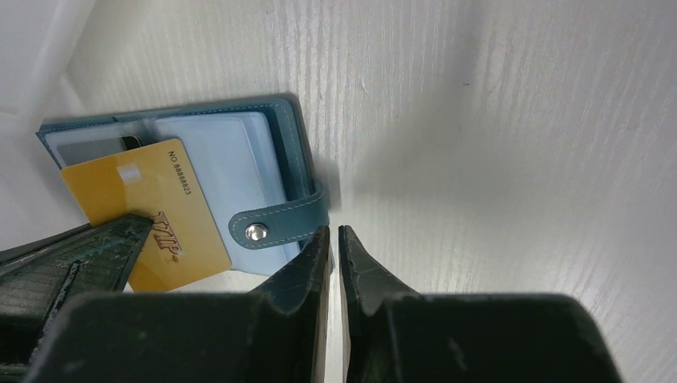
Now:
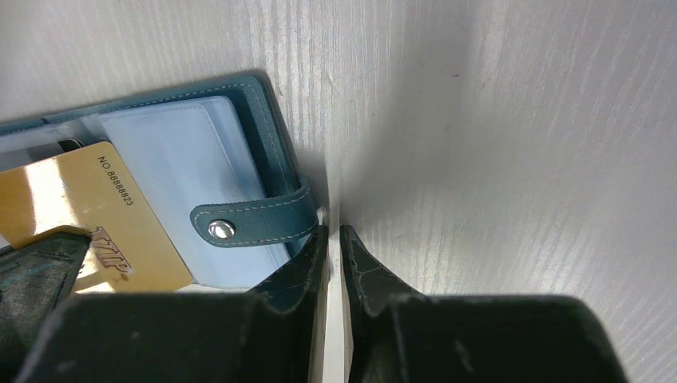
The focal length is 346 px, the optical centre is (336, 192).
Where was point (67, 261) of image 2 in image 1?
[134, 239]
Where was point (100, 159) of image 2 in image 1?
[170, 153]
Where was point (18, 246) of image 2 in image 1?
[96, 224]
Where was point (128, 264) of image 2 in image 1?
[179, 247]
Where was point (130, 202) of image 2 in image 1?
[188, 191]
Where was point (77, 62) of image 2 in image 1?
[157, 71]
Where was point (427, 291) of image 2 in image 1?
[442, 280]
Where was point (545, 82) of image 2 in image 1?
[542, 90]
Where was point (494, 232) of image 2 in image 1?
[502, 223]
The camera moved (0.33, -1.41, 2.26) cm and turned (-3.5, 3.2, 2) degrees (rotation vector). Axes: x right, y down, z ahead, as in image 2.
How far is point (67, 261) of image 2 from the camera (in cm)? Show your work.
In image 1: (134, 239)
Lens distortion: small
Without the rotation = (134, 239) rotated by (3.5, -3.2, -2) degrees = (110, 226)
Parallax in x = 110 − 67 = 43 px
Pixels from centre = 110 − 336 = -226 px
Depth = (focal length × move right − pixels from centre × move ahead) ÷ parallax = (346 × 0.33 − (-226) × 2.26) ÷ 43 = (114.18 − (-510.76)) ÷ 43 = 624.94 ÷ 43 = 14.5 cm
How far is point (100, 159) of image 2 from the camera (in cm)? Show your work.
In image 1: (170, 153)
Lens distortion: small
Without the rotation = (170, 153) rotated by (3.5, -3.2, -2) degrees = (142, 136)
Parallax in x = 142 − 100 = 42 px
Pixels from centre = 142 − 336 = -194 px
Depth = (focal length × move right − pixels from centre × move ahead) ÷ parallax = (346 × 0.33 − (-194) × 2.26) ÷ 42 = (114.18 − (-438.44)) ÷ 42 = 552.62 ÷ 42 = 13.2 cm
